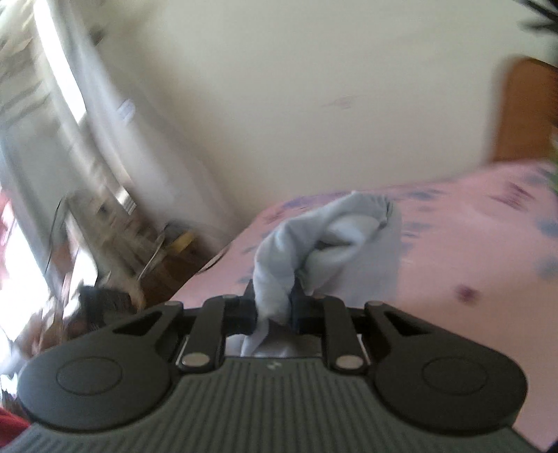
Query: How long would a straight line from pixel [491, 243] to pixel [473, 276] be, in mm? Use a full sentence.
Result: The distance from pixel [491, 243] to pixel [473, 276] is 66mm.
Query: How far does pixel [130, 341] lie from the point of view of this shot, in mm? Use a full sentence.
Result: The camera sees pixel [130, 341] at a depth of 59mm.
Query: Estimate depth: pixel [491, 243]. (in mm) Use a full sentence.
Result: Along the camera's viewing axis, pixel [491, 243] is 283mm out.
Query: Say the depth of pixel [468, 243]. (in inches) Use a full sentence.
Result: From the lens, pixel [468, 243] is about 12.5in away.
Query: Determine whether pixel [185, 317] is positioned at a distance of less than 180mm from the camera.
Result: yes
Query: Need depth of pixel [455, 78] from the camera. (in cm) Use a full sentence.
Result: Pixel [455, 78] appears at a camera distance of 32.2cm.
